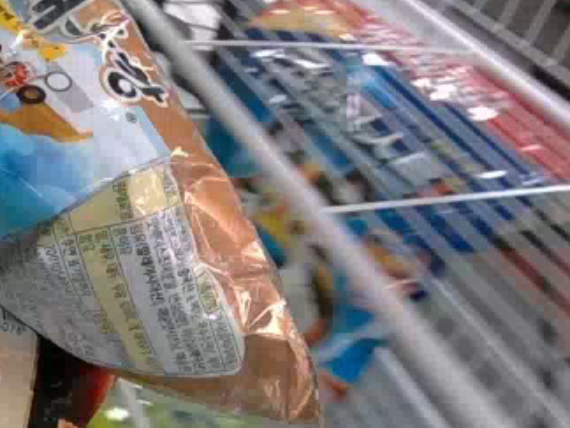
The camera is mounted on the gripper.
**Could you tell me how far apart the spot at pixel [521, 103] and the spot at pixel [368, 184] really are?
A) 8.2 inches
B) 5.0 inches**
B

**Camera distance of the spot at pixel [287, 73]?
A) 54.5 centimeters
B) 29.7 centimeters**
A

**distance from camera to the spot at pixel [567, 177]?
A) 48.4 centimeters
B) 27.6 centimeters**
A

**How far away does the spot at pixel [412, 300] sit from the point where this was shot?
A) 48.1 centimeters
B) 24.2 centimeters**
A

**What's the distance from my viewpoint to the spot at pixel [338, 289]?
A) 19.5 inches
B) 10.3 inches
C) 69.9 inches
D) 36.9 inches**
A

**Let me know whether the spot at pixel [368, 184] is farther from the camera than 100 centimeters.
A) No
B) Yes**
A

